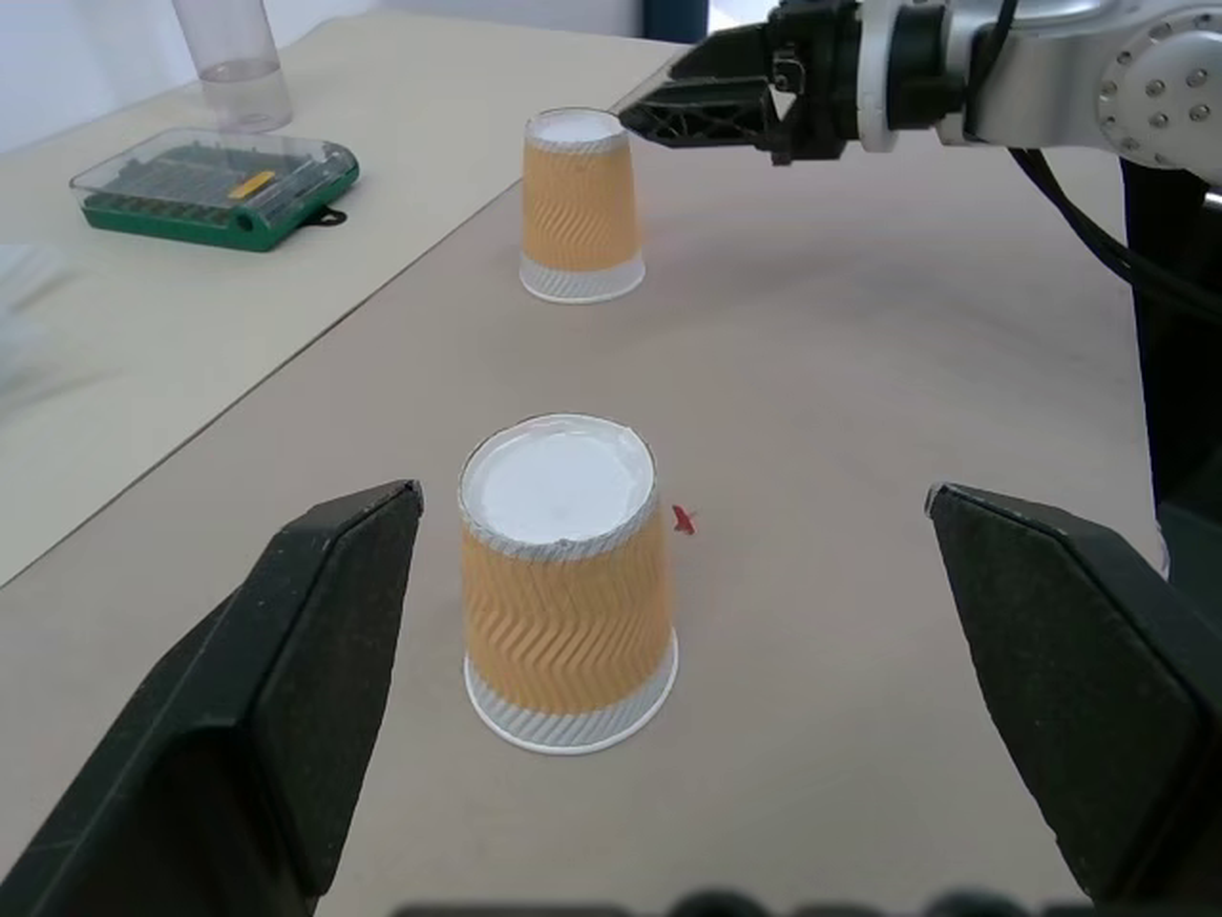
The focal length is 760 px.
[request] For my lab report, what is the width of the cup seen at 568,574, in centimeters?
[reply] 5.5 cm.
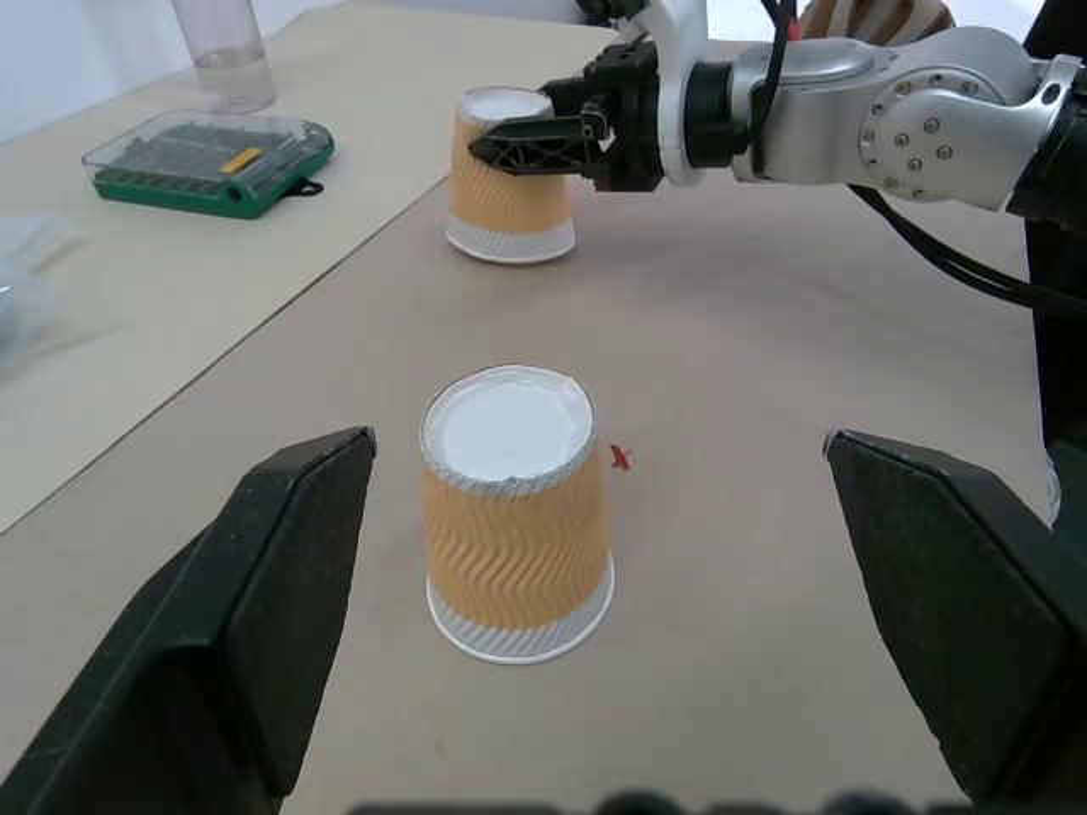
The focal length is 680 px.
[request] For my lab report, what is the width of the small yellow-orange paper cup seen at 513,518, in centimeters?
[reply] 5.6 cm.
